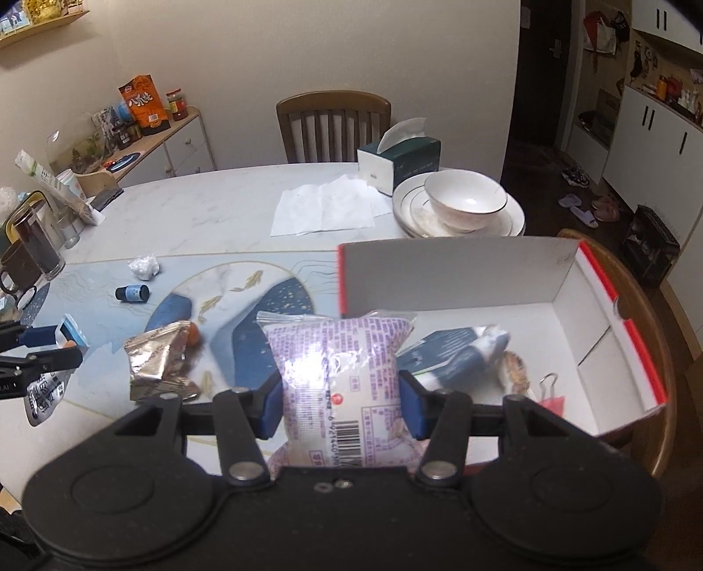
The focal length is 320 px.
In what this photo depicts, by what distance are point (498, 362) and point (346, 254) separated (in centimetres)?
18.6

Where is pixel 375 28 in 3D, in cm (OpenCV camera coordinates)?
(11.5, -97.8, 87.4)

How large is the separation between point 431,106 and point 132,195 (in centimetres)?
109.9

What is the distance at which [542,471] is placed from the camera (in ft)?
0.161

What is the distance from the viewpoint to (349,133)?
119.6 centimetres

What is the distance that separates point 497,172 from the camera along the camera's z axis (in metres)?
1.268

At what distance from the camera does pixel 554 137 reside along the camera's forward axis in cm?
235.7

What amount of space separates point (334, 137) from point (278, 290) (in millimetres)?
1020

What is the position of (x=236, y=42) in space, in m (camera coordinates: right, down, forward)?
(-0.415, -0.998, 0.923)

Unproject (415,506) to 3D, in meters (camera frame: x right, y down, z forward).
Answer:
(0.012, 0.035, 0.047)

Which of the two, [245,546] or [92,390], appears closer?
[245,546]

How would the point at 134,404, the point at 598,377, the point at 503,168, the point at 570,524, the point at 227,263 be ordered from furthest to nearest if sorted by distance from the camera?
the point at 503,168 → the point at 227,263 → the point at 134,404 → the point at 598,377 → the point at 570,524

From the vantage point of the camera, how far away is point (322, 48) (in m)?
0.951

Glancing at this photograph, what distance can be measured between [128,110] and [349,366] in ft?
4.826

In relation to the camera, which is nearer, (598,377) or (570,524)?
(570,524)

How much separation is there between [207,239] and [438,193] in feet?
1.273

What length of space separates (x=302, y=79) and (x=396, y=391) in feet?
4.257

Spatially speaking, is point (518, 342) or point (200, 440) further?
point (518, 342)

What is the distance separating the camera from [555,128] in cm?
228.3

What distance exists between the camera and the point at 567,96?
6.471 feet

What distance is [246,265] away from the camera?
474mm

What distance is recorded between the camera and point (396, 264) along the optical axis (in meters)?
0.334

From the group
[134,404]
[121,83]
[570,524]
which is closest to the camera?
[570,524]
